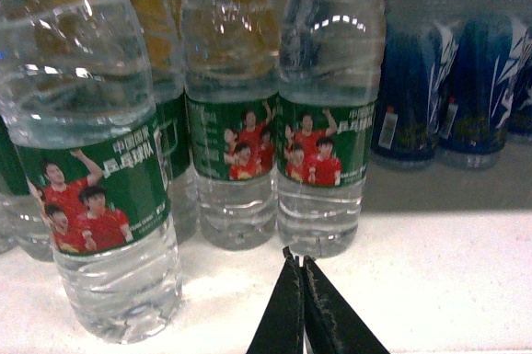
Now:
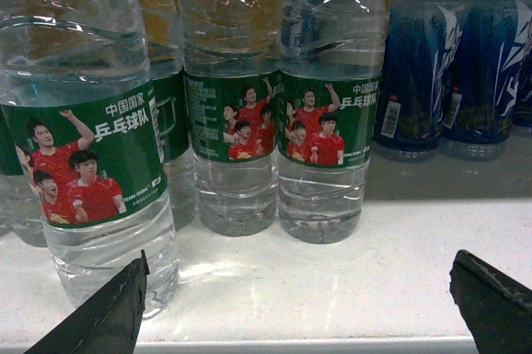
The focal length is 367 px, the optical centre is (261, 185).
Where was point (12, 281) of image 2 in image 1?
[21, 298]
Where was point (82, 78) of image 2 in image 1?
[91, 119]
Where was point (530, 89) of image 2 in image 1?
[525, 99]
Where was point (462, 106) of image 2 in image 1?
[458, 118]
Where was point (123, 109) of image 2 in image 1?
[130, 146]
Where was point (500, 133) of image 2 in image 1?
[494, 144]
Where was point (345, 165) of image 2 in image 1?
[342, 185]
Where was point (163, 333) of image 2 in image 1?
[167, 349]
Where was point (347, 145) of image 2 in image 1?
[344, 167]
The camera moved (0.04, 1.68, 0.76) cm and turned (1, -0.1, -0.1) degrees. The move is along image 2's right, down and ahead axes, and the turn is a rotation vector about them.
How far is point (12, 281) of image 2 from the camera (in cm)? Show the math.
Match in image 1: (21, 298)
Lens distortion: small
Without the rotation = (21, 298) rotated by (-1, 0.1, 0.1) degrees = (20, 304)
Disparity in y = 304 - 281 = 23 px
Pixels from centre = 304 - 185 = 119 px
Depth = (focal length · move down - pixels from centre · move ahead) / disparity = (367 · 1.68 - 119 · 0.76) / 23 = (616.56 - 90.44) / 23 = 526.12 / 23 = 22.9 cm
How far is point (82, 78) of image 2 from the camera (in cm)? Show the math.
Match in image 1: (91, 119)
Lens distortion: small
Without the rotation = (91, 119) rotated by (-1, 0.1, 0.1) degrees = (92, 125)
Disparity in y = 125 - 78 = 47 px
Pixels from centre = 125 - 185 = -60 px
Depth = (focal length · move down - pixels from centre · move ahead) / disparity = (367 · 1.68 - (-60) · 0.76) / 47 = (616.56 - (-45.6)) / 47 = 662.16 / 47 = 14.1 cm
